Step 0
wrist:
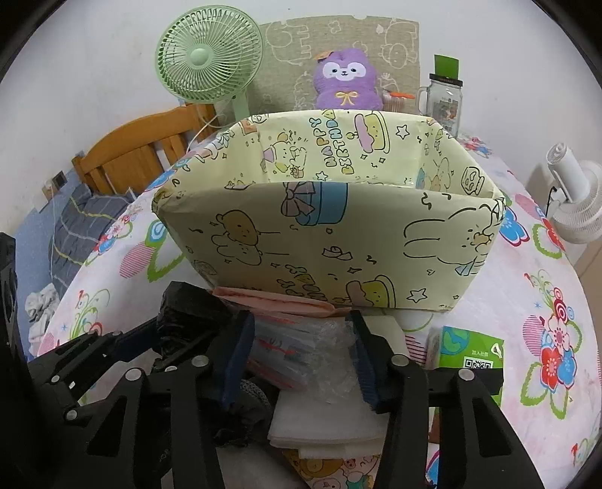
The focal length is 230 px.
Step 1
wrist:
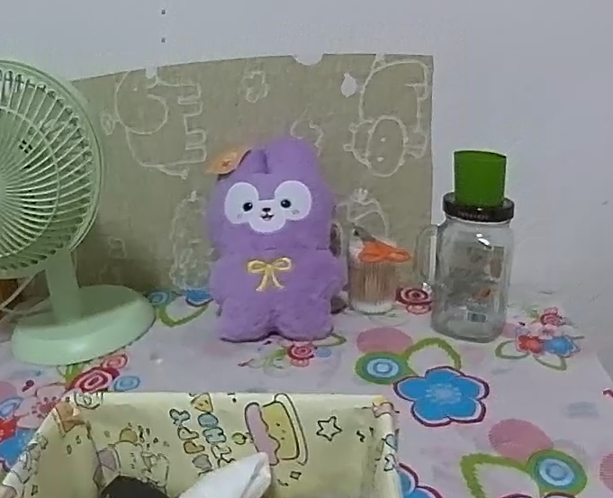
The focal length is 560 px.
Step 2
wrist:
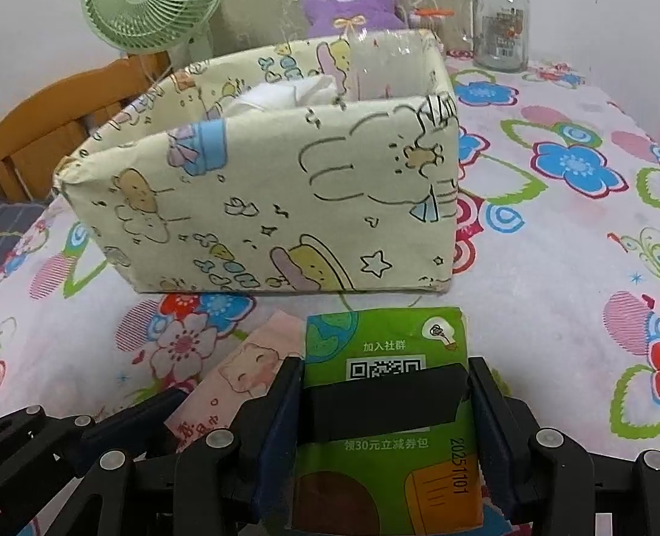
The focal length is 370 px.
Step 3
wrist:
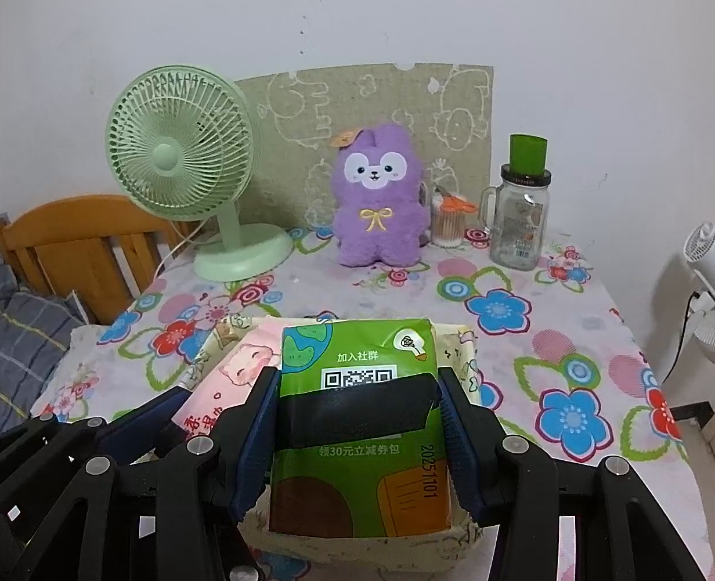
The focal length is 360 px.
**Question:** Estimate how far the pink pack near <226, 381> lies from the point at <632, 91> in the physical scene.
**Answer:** Approximately 701mm.

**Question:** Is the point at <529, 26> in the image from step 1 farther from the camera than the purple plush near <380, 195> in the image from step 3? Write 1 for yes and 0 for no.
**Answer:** 1

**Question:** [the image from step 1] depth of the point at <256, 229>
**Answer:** Approximately 559mm.

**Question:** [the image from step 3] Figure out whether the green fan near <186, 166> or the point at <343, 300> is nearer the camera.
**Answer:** The green fan near <186, 166>.

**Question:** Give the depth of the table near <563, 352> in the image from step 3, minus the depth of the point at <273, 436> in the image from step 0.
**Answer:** 265mm.

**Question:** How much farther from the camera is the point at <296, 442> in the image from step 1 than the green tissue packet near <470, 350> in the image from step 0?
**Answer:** 197mm.

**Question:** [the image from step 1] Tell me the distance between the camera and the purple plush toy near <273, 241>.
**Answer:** Approximately 554mm.

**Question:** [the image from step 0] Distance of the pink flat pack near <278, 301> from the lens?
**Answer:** Approximately 136mm.

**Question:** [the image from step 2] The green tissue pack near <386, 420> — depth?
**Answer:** Approximately 94mm.

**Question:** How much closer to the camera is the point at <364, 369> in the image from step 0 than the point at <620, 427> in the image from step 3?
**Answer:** 168mm.

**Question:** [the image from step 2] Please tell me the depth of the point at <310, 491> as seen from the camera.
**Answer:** Approximately 88mm.

